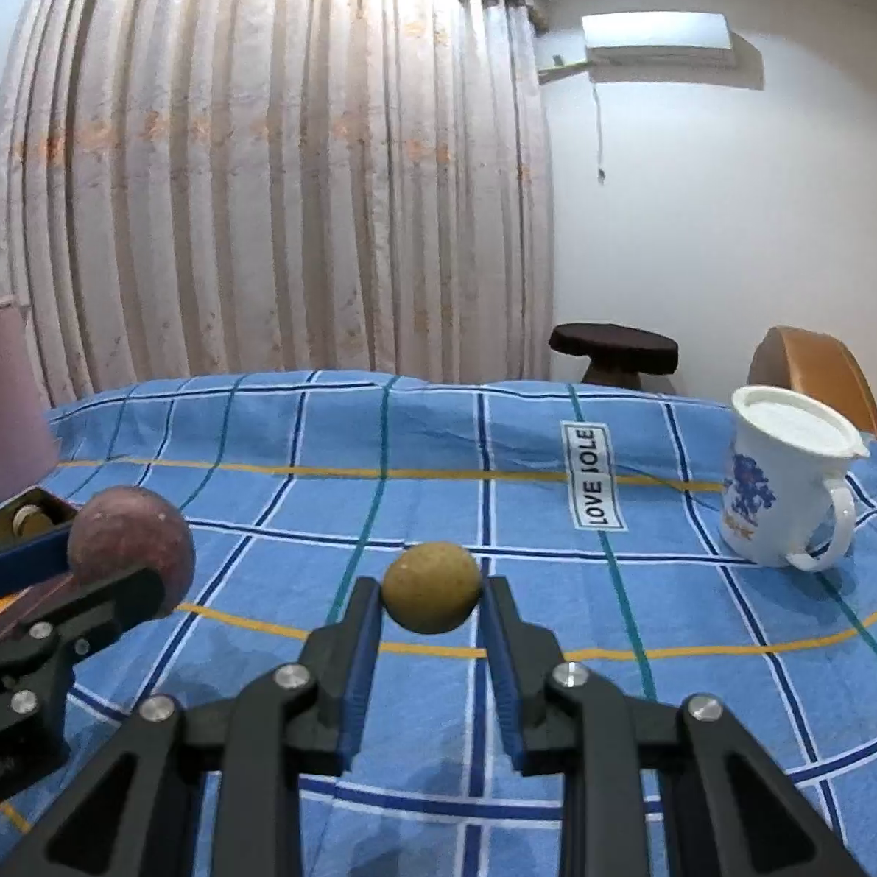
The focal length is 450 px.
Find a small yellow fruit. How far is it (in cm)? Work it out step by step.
Location: (434, 584)
Edges: (397, 622), (468, 552)
Size in the image = √((468 - 397)² + (622 - 552)²) = 100 px
True size ≈ 2.6 cm
Depth = focal length × true size / size in the image = 450 × 2.6 / 100 = 11.7 cm
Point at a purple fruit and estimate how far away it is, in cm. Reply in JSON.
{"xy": [127, 527], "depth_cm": 12.4}
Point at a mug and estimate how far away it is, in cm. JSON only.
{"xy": [794, 448], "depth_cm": 18.8}
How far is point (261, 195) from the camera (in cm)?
103.4
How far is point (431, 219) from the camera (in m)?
1.544
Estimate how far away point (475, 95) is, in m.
1.464
